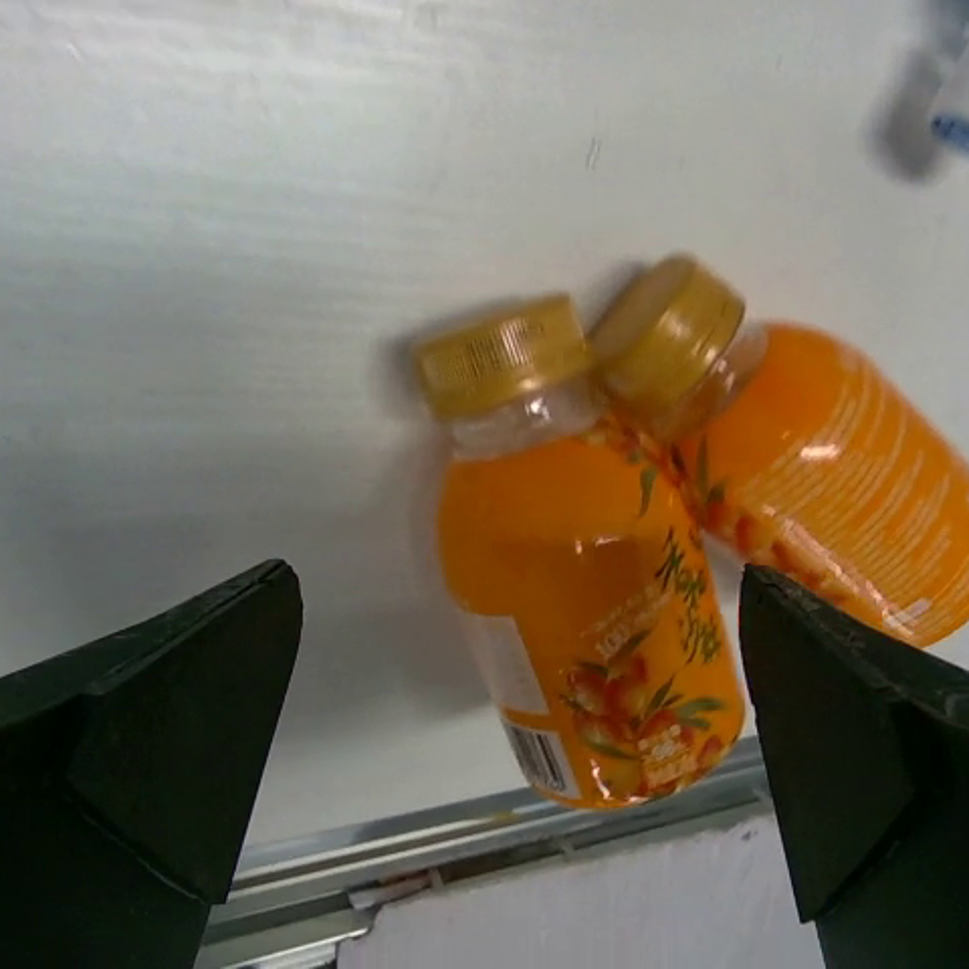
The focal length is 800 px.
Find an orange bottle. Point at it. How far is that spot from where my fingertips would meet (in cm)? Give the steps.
Where the fingertips would meet: at (515, 581), depth ≈ 14.9 cm
Orange bottle: at (816, 469), depth ≈ 18.5 cm
Forward = object depth - fingertip depth = 18.5 - 14.9 = 3.6 cm
Right of the fingertips ≈ 6.9 cm
Down from the fingertips ≈ -2.2 cm
Distance = sqrt(forward^2 + right^2 + down^2) = sqrt(3.6^2 + 6.9^2 + (-2.2)^2) = 8.1 cm
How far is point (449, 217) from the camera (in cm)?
18.6
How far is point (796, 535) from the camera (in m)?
0.19
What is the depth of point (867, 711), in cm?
8.9
